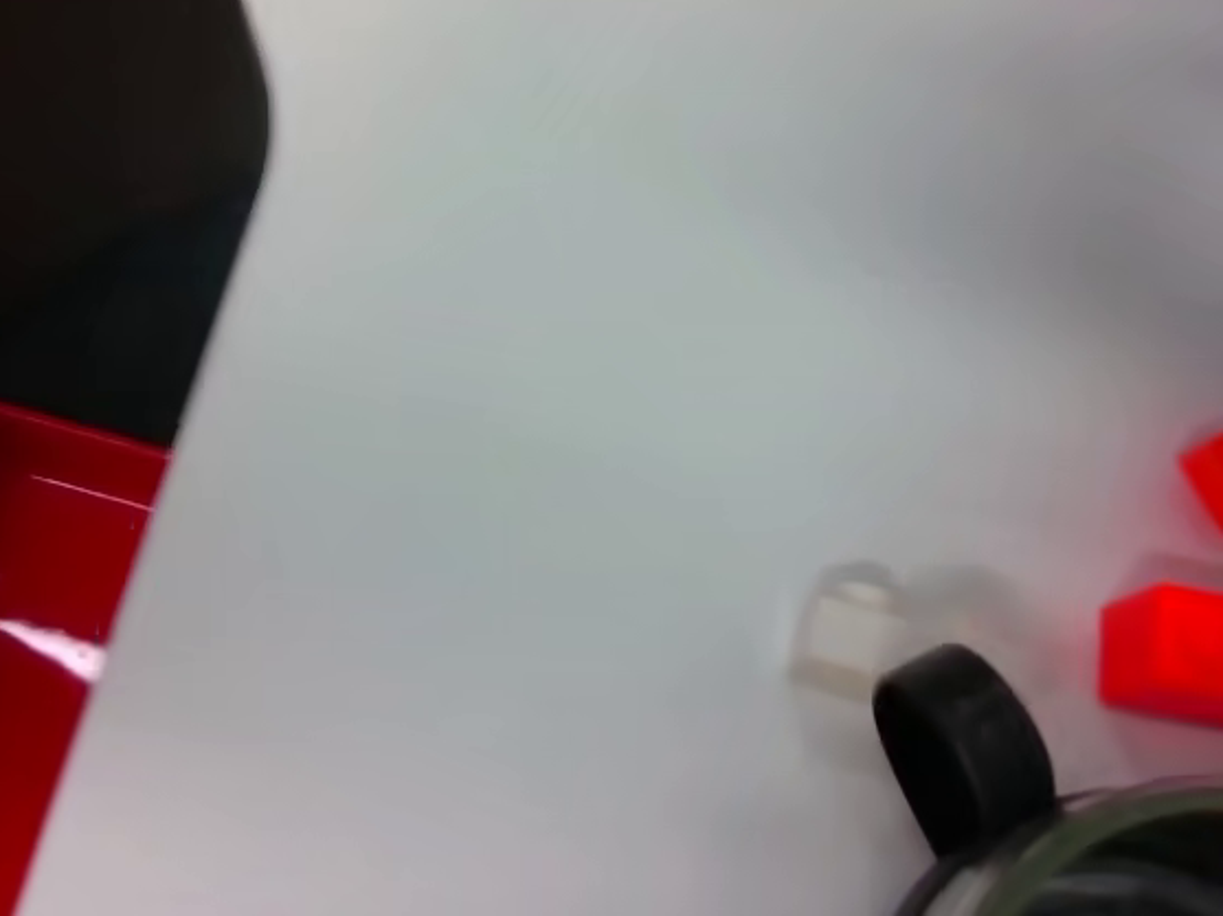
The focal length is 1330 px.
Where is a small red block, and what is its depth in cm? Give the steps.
Position in the image: (1162, 635)
Edges: (1160, 585), (1160, 715)
Span in the image = 715 - 585 = 130 px
Real span ≈ 2.1 cm
Depth = focal length × real span / span in the image = 1330 × 2.1 / 130 = 21.5 cm
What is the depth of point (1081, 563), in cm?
21.9
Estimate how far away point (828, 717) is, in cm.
20.8
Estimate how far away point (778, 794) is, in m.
0.20
